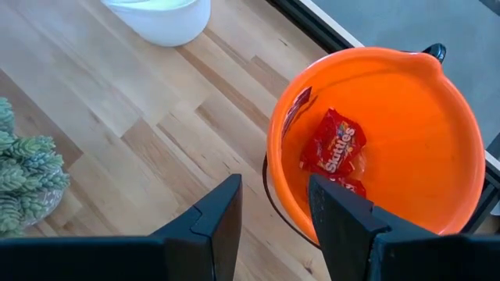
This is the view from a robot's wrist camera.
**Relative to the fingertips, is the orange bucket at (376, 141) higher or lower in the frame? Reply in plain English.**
In the frame, the orange bucket at (376, 141) appears higher than the fingertips.

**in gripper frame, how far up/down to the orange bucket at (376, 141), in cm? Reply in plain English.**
The gripper's vertical error to the orange bucket at (376, 141), expressed in its own frame, is 5.1 centimeters down.

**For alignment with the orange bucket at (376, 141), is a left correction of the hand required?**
no

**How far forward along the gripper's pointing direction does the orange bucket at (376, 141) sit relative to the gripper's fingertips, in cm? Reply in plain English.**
Along the gripper's pointing direction, the orange bucket at (376, 141) lies ahead of the fingertips by 18.6 centimeters.

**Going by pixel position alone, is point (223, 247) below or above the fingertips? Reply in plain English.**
Point (223, 247) appears below the fingertips in the image.

